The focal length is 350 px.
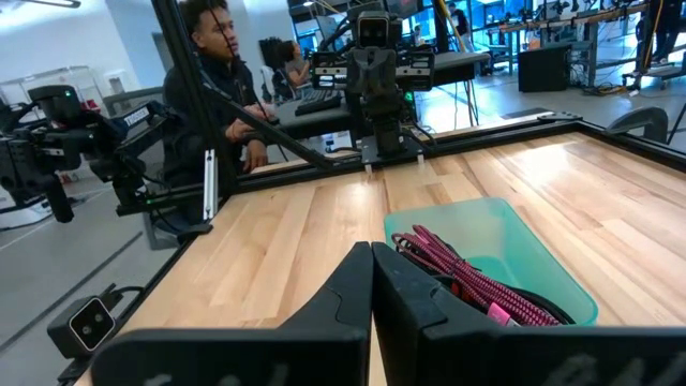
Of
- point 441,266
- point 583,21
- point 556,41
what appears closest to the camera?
point 441,266

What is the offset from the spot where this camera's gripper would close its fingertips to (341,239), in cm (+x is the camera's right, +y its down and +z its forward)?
(-1.0, 4.4, 38.1)

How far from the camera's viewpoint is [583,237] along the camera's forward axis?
14.95 inches

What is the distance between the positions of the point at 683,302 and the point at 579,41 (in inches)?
191.76

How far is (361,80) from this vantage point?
0.495 meters

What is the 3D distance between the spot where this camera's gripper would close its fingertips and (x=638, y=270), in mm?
343

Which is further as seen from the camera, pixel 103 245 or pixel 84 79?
pixel 84 79

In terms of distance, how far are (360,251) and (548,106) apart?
170.97 inches

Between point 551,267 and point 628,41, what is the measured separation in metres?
5.308

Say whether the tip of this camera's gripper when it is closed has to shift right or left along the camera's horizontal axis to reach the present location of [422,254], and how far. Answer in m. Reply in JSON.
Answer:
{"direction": "right", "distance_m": 0.066}

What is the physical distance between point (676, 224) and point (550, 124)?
39.9cm

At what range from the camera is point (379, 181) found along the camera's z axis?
66.1cm

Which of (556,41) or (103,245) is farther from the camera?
(556,41)

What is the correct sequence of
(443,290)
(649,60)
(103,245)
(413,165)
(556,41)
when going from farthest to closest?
(556,41)
(649,60)
(103,245)
(413,165)
(443,290)

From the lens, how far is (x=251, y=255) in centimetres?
50.4

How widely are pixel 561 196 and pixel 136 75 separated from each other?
452.8cm

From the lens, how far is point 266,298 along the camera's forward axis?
1.326ft

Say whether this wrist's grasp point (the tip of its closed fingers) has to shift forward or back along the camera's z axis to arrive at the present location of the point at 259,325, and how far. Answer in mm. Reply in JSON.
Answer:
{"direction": "forward", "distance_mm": 254}

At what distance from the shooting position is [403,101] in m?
0.671

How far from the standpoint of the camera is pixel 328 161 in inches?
29.67

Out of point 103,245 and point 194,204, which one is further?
point 103,245

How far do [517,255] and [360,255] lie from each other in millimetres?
336

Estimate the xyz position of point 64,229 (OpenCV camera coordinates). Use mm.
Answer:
(-2759, 350, 3437)

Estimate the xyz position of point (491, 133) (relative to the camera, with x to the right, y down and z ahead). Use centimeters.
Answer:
(33.3, -13.6, 76.4)

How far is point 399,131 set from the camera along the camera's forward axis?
718mm

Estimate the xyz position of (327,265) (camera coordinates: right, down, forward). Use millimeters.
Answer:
(-17, 89, 440)

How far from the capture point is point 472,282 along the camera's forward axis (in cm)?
27.6
